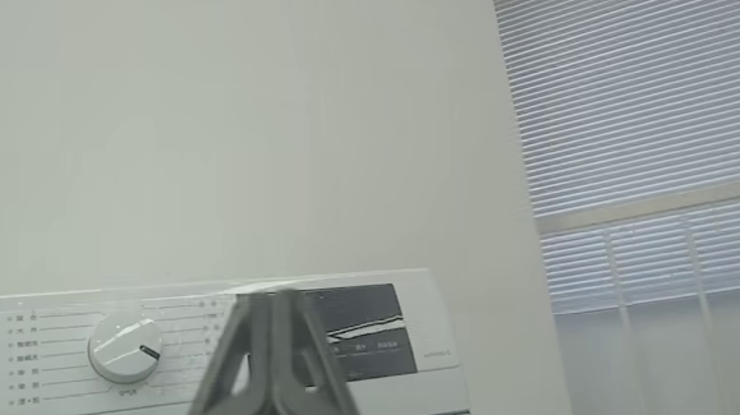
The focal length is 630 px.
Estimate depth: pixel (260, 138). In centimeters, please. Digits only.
111.3
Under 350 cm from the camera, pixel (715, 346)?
yes
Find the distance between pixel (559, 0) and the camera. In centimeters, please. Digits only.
206.6
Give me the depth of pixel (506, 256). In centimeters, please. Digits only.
133.4
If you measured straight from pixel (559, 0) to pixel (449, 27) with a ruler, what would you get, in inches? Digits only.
32.1
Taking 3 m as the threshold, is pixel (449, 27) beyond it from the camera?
no
